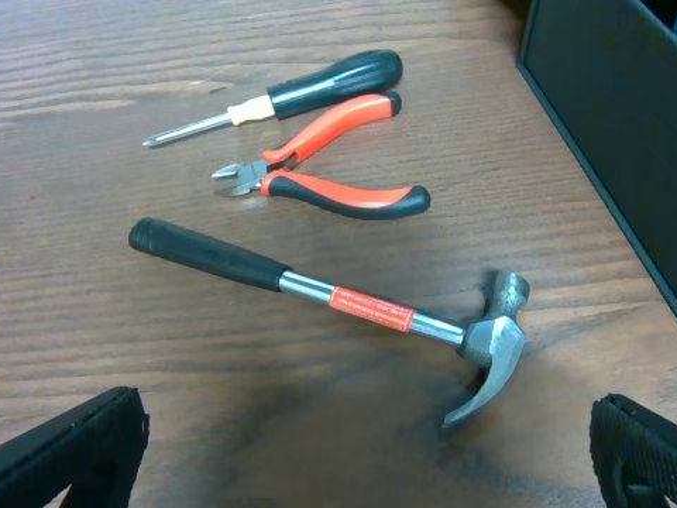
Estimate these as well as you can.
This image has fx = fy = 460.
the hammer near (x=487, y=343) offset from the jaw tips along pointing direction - 69 mm
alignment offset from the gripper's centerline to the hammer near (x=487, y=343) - right by 44 mm, then down by 34 mm
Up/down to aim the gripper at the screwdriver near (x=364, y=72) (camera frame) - up
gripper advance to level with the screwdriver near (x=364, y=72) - 198 mm
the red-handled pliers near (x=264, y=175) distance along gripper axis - 152 mm
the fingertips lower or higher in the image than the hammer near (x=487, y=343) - lower
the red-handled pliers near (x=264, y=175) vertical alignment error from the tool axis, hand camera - up by 7 mm
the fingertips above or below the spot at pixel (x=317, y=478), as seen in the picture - above
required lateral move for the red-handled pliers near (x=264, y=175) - left
